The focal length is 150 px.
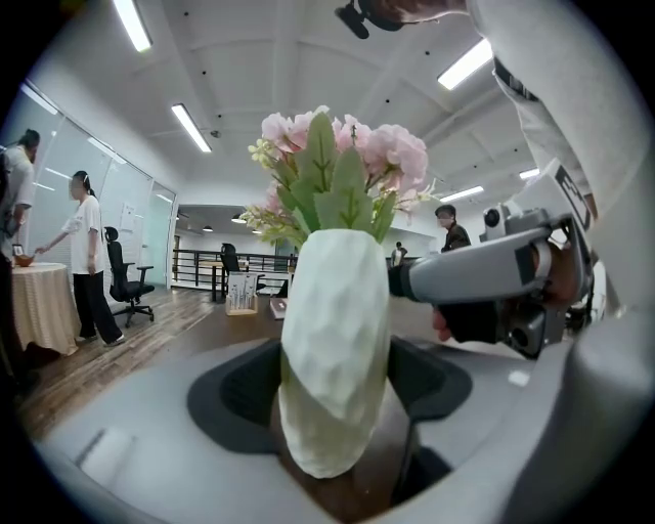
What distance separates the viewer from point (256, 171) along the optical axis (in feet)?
10.608

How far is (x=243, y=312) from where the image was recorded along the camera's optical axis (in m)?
0.459

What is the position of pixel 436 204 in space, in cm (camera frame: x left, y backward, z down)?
(-389.1, -489.1, -213.4)

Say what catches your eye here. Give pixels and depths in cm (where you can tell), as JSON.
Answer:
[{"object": "flowers", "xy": [344, 154]}, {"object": "white dimpled vase", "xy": [338, 348], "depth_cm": 7.9}]

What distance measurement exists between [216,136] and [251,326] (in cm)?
290.7

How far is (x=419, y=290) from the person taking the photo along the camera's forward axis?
7.9cm

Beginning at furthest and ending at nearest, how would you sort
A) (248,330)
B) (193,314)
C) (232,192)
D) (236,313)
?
(232,192) → (193,314) → (236,313) → (248,330)

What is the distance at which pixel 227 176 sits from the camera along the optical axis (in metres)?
3.038

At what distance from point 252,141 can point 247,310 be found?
403.2cm

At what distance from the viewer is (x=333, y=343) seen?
8.0 cm

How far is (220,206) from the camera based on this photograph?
308.8 centimetres

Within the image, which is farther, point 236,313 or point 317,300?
point 236,313

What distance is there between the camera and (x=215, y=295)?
2455 mm

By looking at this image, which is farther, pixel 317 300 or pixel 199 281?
pixel 199 281

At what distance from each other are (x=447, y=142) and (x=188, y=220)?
27.537 feet

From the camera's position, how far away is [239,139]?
105.18 inches

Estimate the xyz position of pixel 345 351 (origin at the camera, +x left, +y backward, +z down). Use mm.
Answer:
(-8, -79, 50)

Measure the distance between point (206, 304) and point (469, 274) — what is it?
10.688ft
